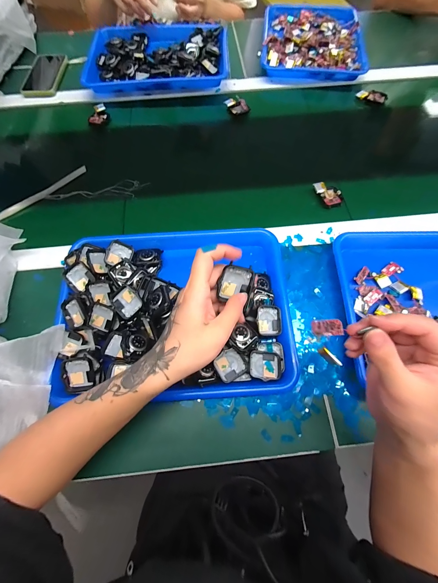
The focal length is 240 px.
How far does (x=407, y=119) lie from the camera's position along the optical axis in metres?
0.972

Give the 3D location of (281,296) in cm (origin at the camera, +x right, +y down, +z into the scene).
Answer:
(9.2, 0.7, 36.1)

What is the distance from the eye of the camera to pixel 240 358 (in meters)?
0.338

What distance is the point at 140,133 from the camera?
2.468 feet

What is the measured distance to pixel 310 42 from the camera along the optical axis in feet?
2.005

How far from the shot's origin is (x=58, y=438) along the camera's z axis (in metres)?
0.233

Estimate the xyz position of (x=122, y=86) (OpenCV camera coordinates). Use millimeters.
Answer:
(-218, -465, 553)

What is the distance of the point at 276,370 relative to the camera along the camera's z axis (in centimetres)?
33.1

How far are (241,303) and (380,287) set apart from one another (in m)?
0.253

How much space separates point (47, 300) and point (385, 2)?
1.174 m

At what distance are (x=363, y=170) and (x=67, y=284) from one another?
1.343 meters

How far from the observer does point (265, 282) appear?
37.7cm

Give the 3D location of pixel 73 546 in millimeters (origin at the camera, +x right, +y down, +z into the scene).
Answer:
(-293, 515, 492)

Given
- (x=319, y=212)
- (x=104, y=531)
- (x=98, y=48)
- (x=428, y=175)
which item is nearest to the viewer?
(x=319, y=212)

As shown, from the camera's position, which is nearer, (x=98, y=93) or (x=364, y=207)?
(x=98, y=93)

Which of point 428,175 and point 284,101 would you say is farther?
point 428,175

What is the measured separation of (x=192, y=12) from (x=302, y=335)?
83.0 cm

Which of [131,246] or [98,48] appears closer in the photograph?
[131,246]

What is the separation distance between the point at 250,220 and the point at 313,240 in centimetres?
16.4

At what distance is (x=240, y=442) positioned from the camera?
31.6cm

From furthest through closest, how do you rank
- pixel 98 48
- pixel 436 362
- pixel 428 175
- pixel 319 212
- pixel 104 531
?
pixel 428 175 → pixel 98 48 → pixel 104 531 → pixel 319 212 → pixel 436 362

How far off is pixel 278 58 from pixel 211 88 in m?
0.190

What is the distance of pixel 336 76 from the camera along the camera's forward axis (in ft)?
1.867
